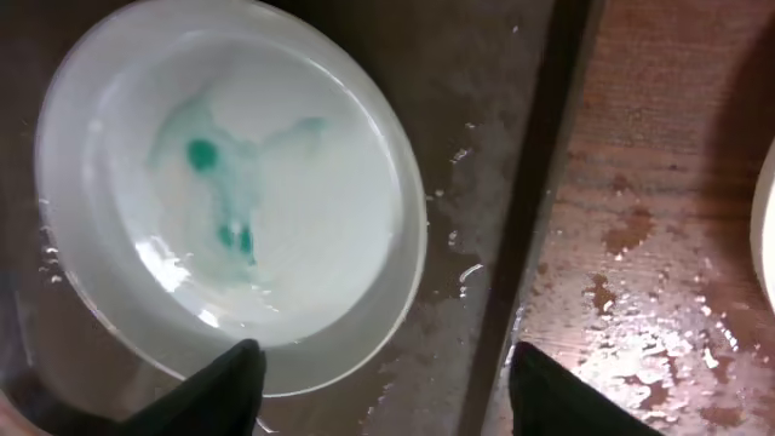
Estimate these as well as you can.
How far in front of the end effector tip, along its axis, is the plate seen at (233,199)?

The plate seen at (233,199): 4.3 inches.

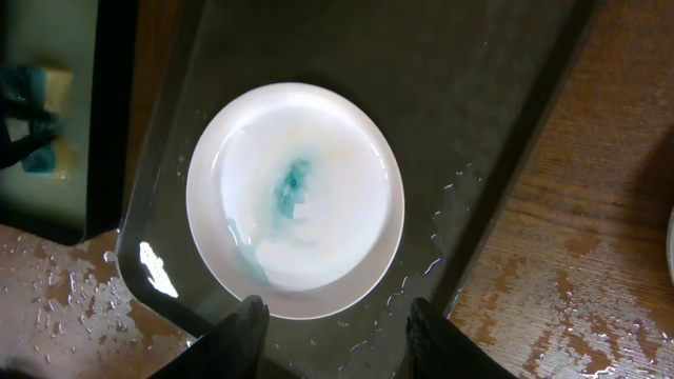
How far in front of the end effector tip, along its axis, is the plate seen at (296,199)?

The plate seen at (296,199): 7.4 inches.

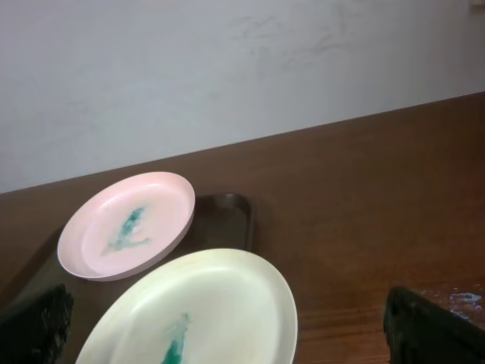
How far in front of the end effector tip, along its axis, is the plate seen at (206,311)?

The plate seen at (206,311): 5.7 inches.

